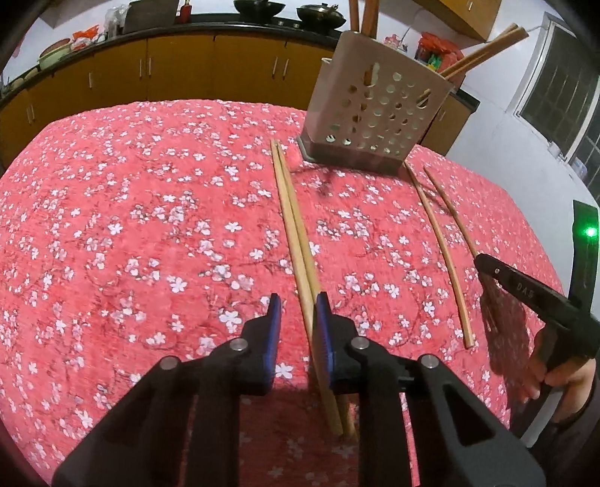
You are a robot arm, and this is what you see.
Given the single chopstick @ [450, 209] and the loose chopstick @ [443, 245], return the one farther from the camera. the single chopstick
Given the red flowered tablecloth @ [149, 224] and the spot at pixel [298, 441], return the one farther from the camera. the red flowered tablecloth @ [149, 224]
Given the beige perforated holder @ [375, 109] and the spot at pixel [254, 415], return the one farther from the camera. the beige perforated holder @ [375, 109]
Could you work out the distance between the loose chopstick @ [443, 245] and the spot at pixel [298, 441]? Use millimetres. 213 millimetres
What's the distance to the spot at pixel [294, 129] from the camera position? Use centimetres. 27.0 centimetres
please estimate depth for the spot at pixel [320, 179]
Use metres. 0.216 metres
